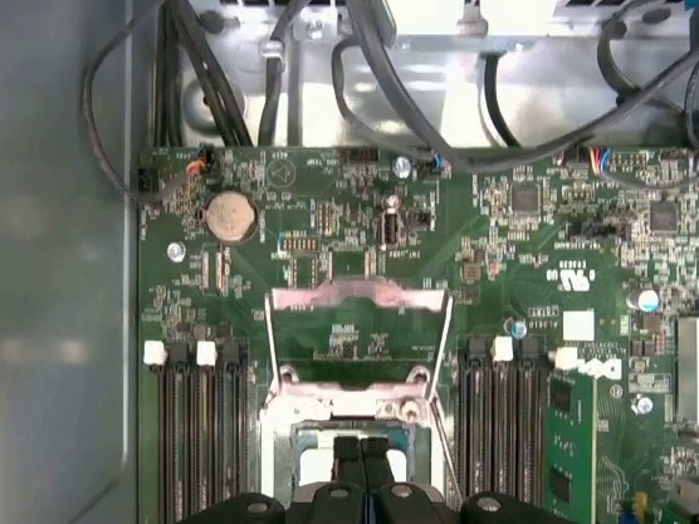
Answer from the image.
The z-distance from the camera to the cpu cover at (358, 298) is 205 mm.
The estimated depth of the green motherboard at (511, 248) from the camera is 211 mm.
Along the camera's viewing axis, the spot at pixel (53, 484) is 148 mm out.
The estimated depth of the spot at pixel (565, 378) from the camera is 191 mm.
The spot at pixel (495, 294) is at a depth of 210 mm.
By my estimate, the spot at pixel (122, 473) is 196 mm from the camera.
